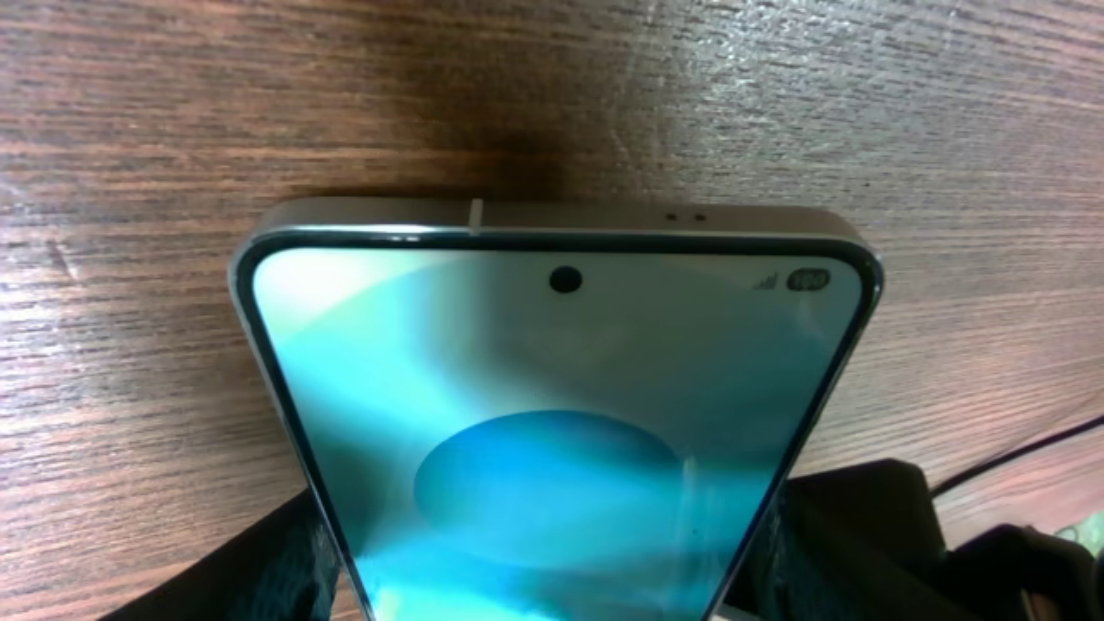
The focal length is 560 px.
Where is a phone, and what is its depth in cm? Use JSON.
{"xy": [554, 368], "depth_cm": 6.4}
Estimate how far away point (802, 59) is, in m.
0.08
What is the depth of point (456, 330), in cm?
6.1
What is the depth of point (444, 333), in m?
0.06
